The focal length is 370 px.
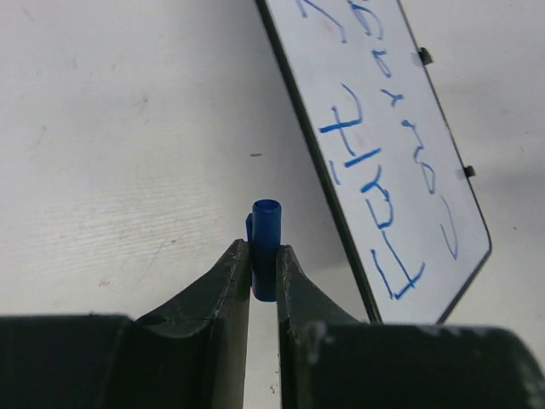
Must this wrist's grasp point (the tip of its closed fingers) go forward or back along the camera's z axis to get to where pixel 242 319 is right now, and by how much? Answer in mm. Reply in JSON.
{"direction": "back", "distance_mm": 34}

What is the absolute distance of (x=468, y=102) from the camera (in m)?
0.489

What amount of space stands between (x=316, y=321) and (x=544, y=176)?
22.57 inches

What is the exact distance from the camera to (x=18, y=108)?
34.0cm

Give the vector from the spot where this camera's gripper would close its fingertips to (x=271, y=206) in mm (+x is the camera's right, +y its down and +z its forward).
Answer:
(3, -18, -12)

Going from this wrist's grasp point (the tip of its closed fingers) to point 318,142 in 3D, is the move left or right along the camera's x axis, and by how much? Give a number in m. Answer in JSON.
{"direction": "right", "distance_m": 0.030}

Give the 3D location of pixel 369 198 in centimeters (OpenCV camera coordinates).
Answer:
(6.2, -0.4, 23.7)

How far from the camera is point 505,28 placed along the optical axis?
53.2 cm

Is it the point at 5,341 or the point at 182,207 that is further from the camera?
the point at 182,207

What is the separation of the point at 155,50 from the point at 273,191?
0.626 ft

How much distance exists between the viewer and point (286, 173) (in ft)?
1.318

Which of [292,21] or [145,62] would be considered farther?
[145,62]

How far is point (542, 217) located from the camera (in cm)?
49.3

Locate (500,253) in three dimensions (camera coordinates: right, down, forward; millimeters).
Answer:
(292, 63, 465)

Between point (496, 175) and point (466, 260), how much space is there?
0.209 metres

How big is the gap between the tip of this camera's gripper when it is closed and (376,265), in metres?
0.098

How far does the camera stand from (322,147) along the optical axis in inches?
8.45

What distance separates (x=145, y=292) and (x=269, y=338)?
0.130 meters

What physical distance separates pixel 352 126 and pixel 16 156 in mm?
298

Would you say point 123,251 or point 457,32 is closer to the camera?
point 123,251

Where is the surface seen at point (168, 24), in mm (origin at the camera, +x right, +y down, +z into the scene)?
(-111, -191, 392)

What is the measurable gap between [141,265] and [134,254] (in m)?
0.013

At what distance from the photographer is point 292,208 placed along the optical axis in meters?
0.397

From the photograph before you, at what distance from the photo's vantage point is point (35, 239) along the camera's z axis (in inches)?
12.88

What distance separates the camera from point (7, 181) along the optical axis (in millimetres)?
328

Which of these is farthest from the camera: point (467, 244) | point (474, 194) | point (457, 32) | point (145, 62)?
point (457, 32)

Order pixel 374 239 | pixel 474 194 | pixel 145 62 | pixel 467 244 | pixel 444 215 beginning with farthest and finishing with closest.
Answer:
1. pixel 474 194
2. pixel 145 62
3. pixel 467 244
4. pixel 444 215
5. pixel 374 239
